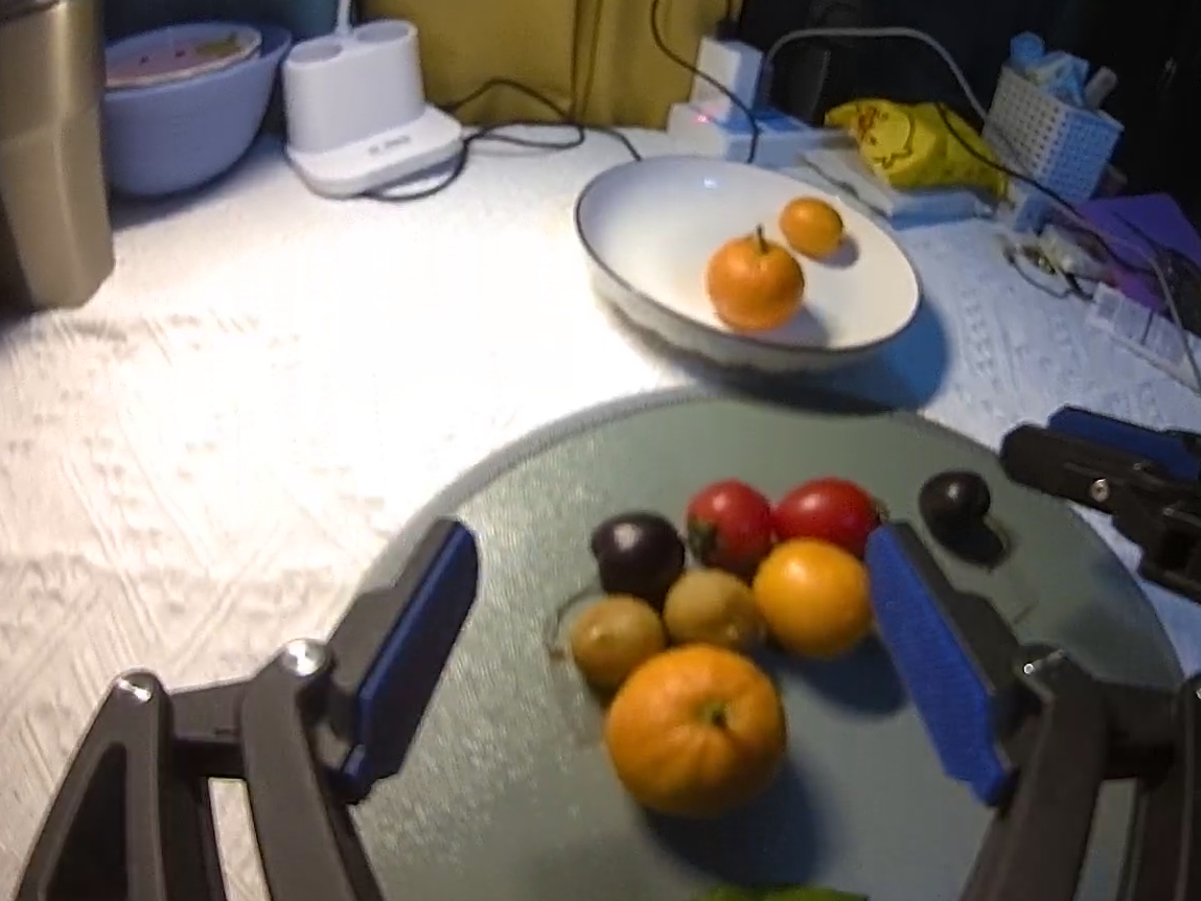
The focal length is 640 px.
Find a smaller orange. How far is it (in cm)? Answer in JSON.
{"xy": [809, 224], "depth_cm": 33.8}
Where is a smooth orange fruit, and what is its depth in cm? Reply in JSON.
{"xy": [693, 729], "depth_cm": 12.2}
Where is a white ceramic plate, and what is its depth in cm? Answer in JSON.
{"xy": [652, 224], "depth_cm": 34.1}
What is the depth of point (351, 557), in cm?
17.4
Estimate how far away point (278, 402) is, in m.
0.209
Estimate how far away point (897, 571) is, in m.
0.100
